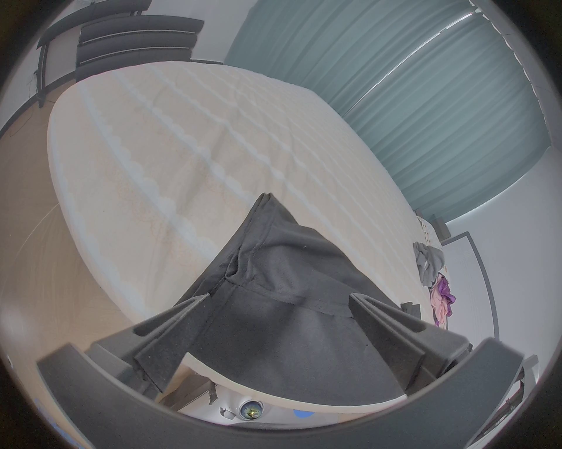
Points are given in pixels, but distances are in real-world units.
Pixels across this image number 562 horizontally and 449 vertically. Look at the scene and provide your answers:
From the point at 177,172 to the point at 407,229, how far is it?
2.978 feet

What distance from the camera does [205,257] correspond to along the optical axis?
12.2 centimetres

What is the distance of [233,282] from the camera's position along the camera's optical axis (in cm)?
12.3

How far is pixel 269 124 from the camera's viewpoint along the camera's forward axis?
0.923 feet

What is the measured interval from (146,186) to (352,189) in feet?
1.353

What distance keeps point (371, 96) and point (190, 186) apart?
65.20 inches

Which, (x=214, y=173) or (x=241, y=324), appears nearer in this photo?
(x=241, y=324)

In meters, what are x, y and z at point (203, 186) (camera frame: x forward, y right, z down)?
(0.146, -0.080, -0.039)

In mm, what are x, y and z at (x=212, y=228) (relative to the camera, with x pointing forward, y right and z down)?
(136, -64, 3)

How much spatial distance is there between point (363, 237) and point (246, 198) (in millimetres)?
257

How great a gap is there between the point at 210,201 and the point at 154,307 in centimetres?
10.8

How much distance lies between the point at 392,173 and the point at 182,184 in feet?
5.910

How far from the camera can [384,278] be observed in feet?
0.936

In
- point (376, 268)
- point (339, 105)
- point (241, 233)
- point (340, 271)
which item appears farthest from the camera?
point (339, 105)

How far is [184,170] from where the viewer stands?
0.140 meters

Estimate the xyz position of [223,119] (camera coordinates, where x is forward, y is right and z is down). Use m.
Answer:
(0.208, -0.093, -0.172)

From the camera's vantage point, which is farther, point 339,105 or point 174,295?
point 339,105

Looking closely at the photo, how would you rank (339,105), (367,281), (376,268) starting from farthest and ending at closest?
1. (339,105)
2. (376,268)
3. (367,281)

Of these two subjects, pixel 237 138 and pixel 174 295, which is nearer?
pixel 174 295

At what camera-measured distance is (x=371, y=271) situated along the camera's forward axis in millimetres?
263

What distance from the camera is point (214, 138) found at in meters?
0.181

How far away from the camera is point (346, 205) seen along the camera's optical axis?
1.014 ft

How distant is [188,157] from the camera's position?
14.8 centimetres
